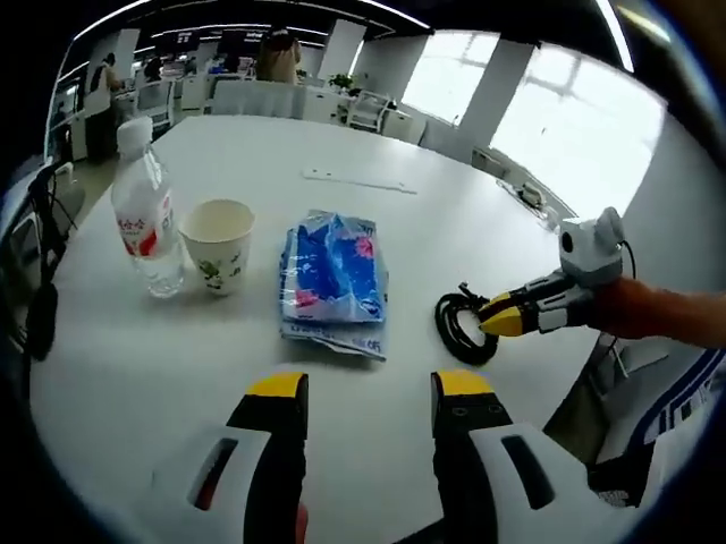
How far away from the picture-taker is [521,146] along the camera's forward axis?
2.077m

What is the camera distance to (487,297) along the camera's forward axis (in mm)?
368

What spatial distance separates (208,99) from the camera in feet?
4.910

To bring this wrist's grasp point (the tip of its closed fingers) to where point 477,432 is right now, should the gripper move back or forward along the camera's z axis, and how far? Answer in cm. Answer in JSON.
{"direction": "back", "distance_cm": 6.5}

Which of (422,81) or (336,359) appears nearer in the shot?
(336,359)

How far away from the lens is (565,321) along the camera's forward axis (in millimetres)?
175

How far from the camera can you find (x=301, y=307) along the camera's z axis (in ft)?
0.708

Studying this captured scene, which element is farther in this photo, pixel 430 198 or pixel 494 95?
pixel 494 95

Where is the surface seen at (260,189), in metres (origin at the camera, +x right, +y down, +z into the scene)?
(-0.191, -0.141, 0.371)

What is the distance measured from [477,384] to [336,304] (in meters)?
0.143

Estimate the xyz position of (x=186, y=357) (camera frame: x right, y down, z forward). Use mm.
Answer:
(-161, 77, 155)

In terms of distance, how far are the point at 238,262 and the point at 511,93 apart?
3248 millimetres

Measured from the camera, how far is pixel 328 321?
8.54 inches

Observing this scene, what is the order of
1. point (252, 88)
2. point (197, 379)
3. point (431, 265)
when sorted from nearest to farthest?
point (197, 379)
point (431, 265)
point (252, 88)

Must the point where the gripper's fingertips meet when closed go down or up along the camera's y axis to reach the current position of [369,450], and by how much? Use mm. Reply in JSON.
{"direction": "down", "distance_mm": 100}

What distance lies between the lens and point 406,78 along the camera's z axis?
10.859ft

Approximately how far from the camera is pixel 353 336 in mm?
226

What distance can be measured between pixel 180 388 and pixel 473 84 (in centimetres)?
389.7

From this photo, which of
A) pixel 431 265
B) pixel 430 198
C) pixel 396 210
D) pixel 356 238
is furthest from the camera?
pixel 430 198

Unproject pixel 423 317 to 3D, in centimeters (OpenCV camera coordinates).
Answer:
(6.7, 5.9, 28.9)

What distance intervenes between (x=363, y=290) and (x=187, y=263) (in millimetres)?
211

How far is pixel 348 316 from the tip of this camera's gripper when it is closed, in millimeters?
94

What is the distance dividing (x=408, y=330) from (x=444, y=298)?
0.266ft

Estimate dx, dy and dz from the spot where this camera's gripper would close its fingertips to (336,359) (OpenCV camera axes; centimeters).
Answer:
(-2.9, 3.3, 8.9)

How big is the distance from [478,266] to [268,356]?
0.390 m

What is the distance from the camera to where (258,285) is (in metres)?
0.240

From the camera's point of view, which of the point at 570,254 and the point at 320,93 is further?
the point at 320,93
